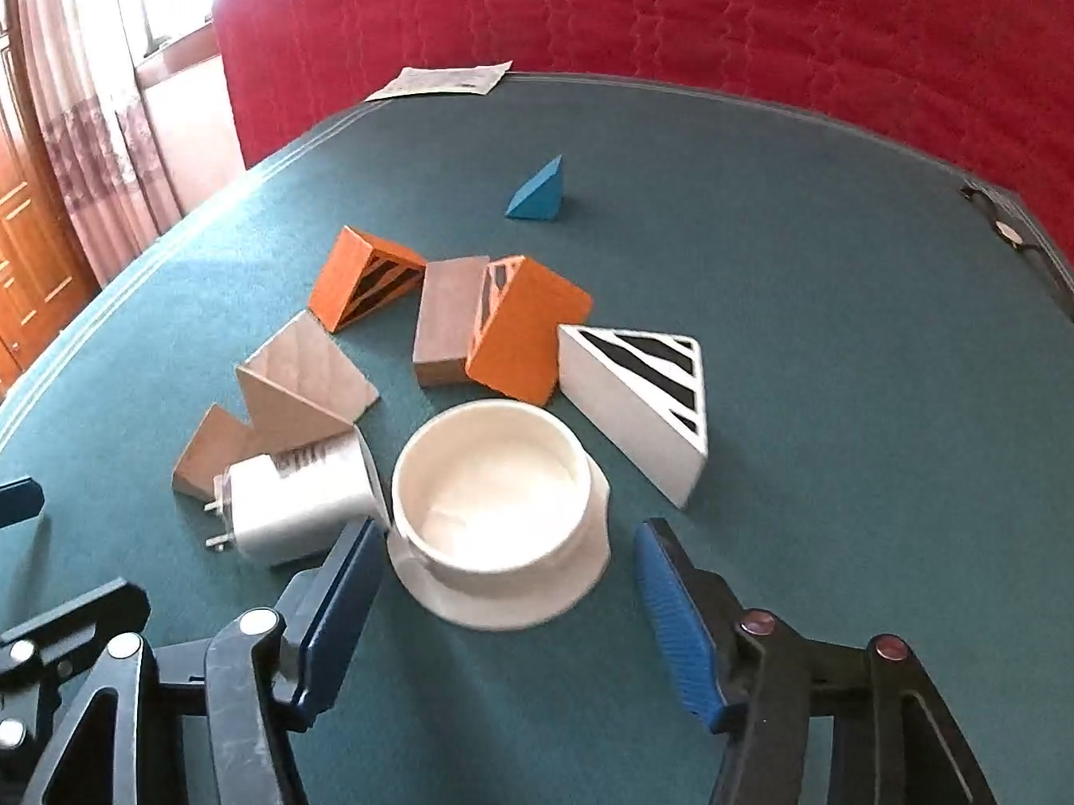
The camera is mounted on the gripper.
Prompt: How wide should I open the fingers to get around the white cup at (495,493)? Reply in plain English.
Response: It's about 5.5 cm across.

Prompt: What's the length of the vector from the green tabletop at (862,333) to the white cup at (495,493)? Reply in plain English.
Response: About 17.1 cm apart.

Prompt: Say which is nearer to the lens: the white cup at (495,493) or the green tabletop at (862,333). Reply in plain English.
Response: The white cup, I think.

